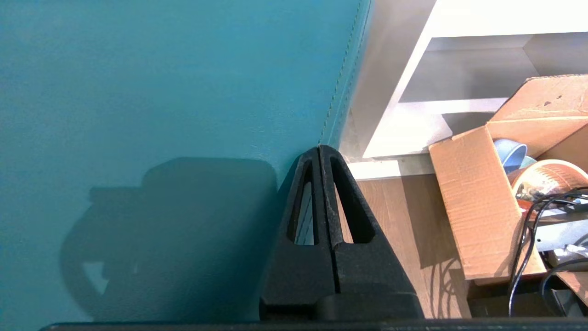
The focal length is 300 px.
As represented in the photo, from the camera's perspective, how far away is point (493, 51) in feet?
2.807

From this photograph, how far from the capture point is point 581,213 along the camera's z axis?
0.577 meters

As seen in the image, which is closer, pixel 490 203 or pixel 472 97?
pixel 490 203

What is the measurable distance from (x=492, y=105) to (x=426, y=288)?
19.81 inches

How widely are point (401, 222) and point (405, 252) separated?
7.4 cm

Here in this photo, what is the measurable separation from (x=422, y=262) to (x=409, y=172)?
0.777 feet

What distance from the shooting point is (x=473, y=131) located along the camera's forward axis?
649 mm

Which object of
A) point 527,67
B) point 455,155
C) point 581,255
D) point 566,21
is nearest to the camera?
point 566,21

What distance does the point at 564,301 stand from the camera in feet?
1.533

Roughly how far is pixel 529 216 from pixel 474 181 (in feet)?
0.374

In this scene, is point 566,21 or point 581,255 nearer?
point 566,21

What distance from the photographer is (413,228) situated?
74.4cm

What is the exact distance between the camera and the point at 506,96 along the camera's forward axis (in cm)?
78.5

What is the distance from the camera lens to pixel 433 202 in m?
0.778

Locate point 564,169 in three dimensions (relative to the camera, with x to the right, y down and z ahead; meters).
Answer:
(0.566, 0.007, 0.607)

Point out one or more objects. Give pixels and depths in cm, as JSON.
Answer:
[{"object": "cardboard box", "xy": [477, 193], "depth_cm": 60.6}]

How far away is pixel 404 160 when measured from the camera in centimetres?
82.3

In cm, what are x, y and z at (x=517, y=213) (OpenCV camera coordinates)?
(42.1, 8.9, 54.8)
